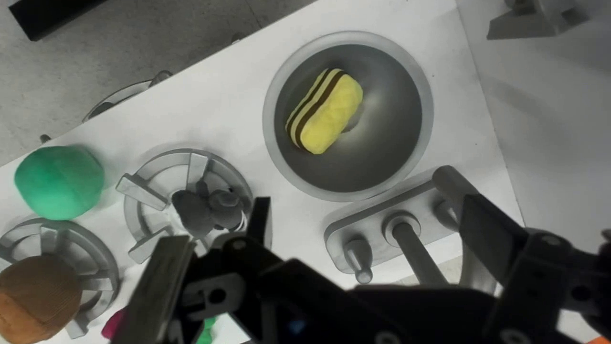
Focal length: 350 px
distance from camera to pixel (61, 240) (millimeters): 362
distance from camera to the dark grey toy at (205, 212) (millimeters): 328
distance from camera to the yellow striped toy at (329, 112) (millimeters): 348
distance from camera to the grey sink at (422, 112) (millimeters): 351
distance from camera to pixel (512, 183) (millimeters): 381
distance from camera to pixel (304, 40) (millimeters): 331
